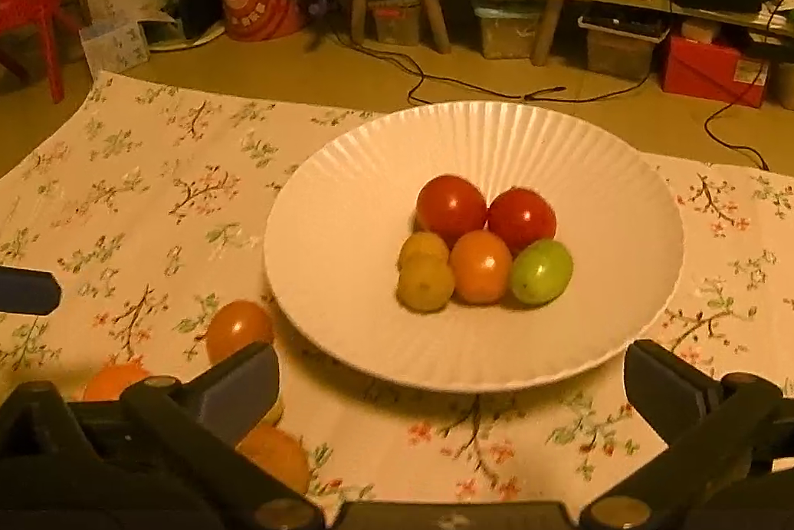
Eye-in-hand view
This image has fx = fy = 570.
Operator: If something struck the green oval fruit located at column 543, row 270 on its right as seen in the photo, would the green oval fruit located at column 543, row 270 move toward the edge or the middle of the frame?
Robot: the middle
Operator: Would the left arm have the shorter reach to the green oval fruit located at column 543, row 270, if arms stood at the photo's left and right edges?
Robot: no
